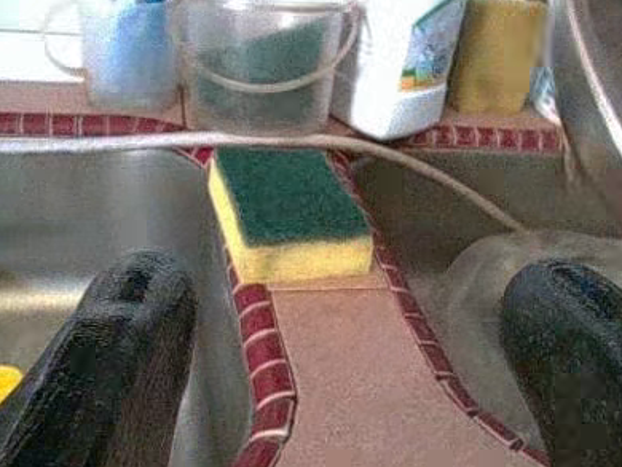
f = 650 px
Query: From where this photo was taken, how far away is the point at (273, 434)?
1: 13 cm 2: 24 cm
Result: 2: 24 cm
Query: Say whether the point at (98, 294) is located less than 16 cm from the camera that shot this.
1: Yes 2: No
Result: 1: Yes
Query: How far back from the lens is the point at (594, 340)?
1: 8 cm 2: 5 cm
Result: 1: 8 cm
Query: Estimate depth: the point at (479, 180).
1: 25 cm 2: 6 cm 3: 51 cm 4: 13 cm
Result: 3: 51 cm
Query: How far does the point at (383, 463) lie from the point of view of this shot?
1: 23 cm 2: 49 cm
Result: 1: 23 cm
